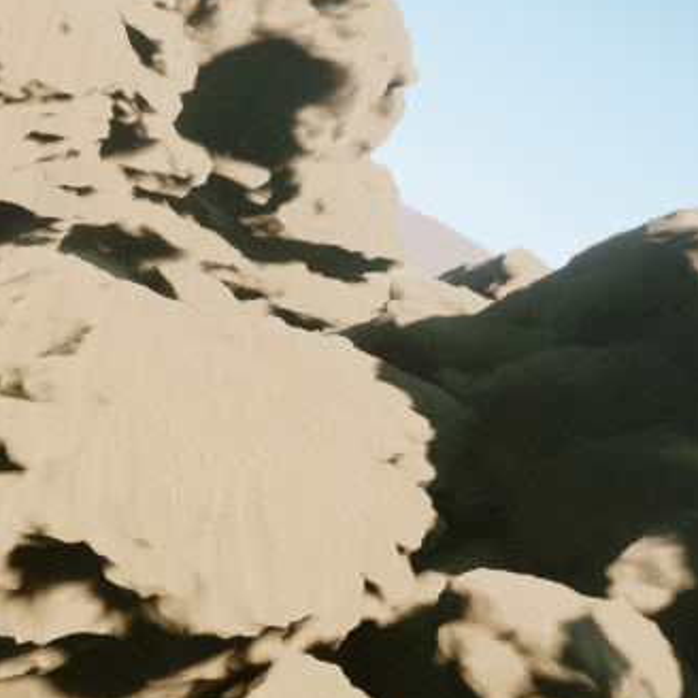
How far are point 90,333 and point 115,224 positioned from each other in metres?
45.2

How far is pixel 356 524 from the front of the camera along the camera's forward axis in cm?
2907

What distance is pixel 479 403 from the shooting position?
4468cm

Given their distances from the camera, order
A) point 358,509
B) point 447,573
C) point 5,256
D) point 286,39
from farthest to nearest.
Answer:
point 286,39 → point 5,256 → point 447,573 → point 358,509

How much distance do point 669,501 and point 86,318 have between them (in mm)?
31915

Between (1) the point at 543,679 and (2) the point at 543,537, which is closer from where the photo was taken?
(1) the point at 543,679

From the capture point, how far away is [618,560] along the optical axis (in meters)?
29.9

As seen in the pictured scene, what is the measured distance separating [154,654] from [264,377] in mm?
15965

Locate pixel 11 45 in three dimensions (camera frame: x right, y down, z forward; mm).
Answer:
(-25432, -23104, 54415)

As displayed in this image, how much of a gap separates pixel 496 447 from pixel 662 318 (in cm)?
1382

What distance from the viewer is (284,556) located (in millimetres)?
26693

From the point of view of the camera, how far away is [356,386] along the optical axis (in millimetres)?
39867

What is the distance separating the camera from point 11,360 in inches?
1318

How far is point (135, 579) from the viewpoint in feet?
81.5

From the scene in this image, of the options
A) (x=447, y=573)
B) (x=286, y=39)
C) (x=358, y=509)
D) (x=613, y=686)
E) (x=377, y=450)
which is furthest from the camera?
(x=286, y=39)

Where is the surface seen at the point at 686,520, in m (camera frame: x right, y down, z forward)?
(16.37, 8.30, 31.60)

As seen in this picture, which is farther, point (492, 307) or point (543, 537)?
point (492, 307)

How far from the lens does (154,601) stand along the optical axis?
25.0 m

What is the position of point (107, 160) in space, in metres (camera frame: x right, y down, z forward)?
(-23.58, -18.62, 69.83)

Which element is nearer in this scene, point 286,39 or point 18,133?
point 18,133

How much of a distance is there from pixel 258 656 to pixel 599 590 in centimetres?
1470

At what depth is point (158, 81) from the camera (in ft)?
226

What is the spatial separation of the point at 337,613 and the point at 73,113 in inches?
1970
